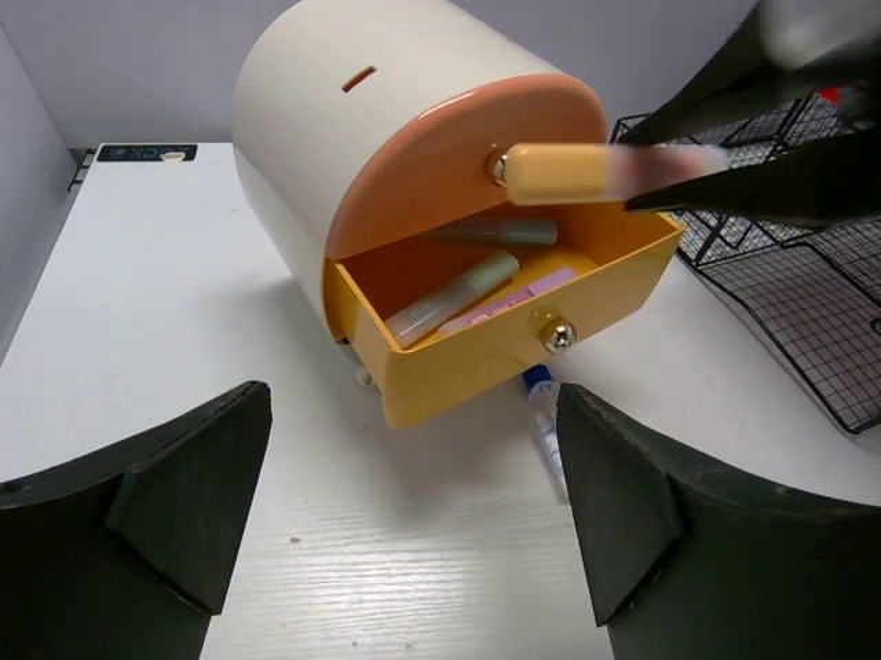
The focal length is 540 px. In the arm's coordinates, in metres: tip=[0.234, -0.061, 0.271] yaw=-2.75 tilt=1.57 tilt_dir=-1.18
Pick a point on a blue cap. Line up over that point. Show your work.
Blue cap: at (543, 377)
Spot straight below the gripper: (383, 615)
Error right in the image ≈ 0.122 m
Error up in the image ≈ 0.180 m
Image right, in the arm's axes = (cos(yaw), sin(yaw)) = (cos(-2.75), sin(-2.75)) = (-0.924, -0.382)
Image up, in the arm's axes = (-sin(yaw), cos(yaw)) = (0.382, -0.924)
Move = error right × image right + error up × image up = 0.122 × (-0.924, -0.382) + 0.180 × (0.382, -0.924) = (-0.044, -0.213) m
New position = tip + move = (0.234, -0.061) + (-0.044, -0.213) = (0.190, -0.274) m
Length of the move = √((-0.044)² + (-0.213)²) = 0.217 m
Lined up to begin with (within 0.02 m)? 0.217 ≥ 0.02, so no
